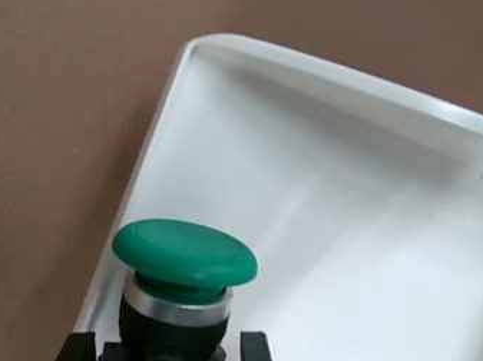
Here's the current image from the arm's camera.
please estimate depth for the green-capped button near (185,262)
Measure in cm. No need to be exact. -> It's about 13 centimeters away.
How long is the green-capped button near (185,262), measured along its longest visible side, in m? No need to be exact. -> Somewhere around 0.04 meters.
